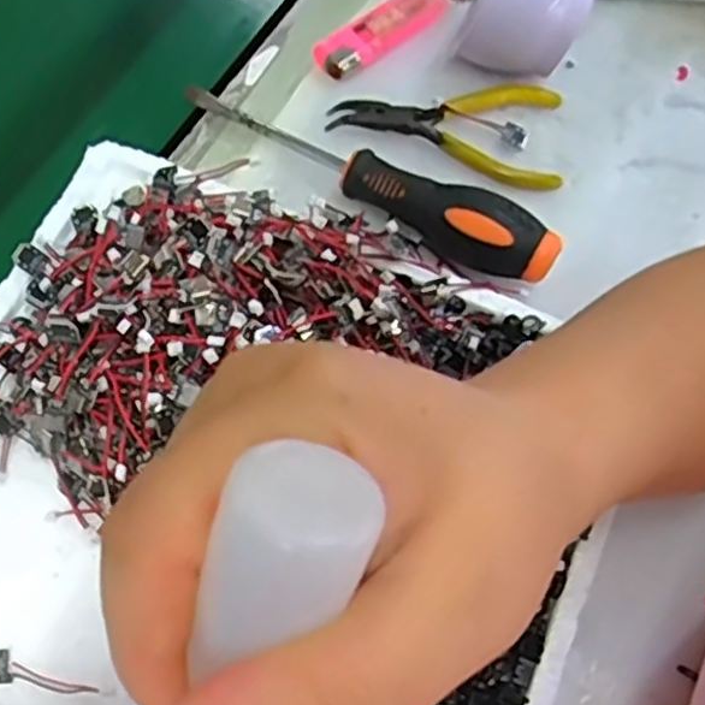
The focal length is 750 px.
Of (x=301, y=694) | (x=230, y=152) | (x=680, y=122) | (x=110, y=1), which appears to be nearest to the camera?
(x=301, y=694)

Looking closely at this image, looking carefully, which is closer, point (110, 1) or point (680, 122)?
point (680, 122)

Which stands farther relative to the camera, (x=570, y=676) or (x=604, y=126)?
(x=604, y=126)

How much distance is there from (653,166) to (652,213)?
0.090ft

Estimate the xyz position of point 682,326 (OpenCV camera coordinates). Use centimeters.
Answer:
(9.4, -0.5, 24.2)

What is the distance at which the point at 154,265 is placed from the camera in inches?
11.63

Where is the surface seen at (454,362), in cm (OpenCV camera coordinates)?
(4.1, 0.6, 33.6)

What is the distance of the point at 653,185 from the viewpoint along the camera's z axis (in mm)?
430

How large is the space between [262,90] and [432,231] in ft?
0.408

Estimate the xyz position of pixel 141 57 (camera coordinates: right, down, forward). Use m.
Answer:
(-0.147, -0.198, 0.533)

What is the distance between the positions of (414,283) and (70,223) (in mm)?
157

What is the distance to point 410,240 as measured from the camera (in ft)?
1.266

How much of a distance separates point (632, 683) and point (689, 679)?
0.079 feet

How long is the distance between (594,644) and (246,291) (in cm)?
20.1

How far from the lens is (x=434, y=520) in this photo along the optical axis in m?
0.129

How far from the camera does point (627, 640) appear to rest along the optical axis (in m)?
0.317

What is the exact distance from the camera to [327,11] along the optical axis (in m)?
0.452

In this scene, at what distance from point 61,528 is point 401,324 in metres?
0.167

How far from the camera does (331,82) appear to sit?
421mm

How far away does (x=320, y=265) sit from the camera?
0.314 metres

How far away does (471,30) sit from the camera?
0.421 meters

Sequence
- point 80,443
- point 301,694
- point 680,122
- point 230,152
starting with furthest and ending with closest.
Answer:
point 680,122 → point 230,152 → point 80,443 → point 301,694

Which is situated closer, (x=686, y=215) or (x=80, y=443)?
(x=80, y=443)
